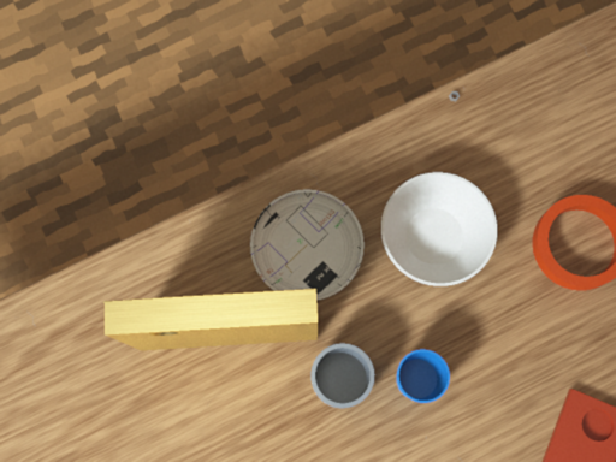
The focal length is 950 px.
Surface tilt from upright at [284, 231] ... 90°
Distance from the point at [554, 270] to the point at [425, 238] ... 13.6 cm
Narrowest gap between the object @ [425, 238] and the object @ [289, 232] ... 2.5 cm
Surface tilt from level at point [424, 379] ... 0°
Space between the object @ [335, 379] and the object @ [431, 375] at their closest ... 2.2 cm
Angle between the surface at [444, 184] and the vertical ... 31°
